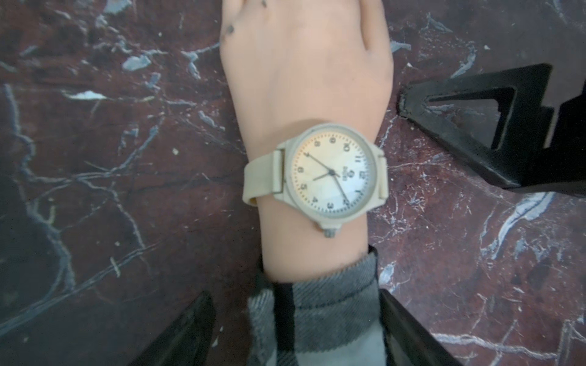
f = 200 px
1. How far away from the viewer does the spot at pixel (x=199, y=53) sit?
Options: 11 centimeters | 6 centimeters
11 centimeters
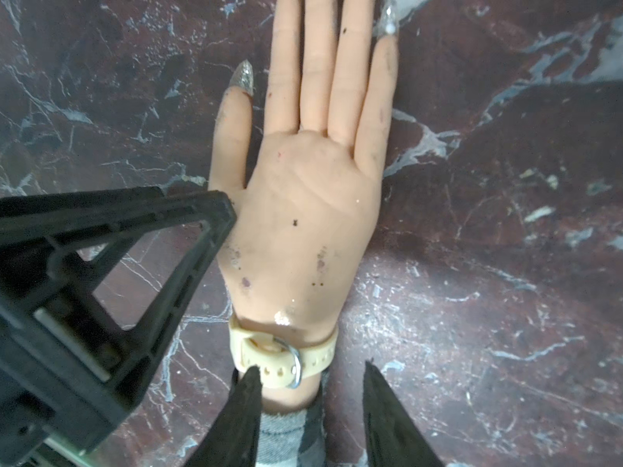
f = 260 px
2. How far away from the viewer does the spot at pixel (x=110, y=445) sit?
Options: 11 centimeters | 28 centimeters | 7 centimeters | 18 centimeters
28 centimeters
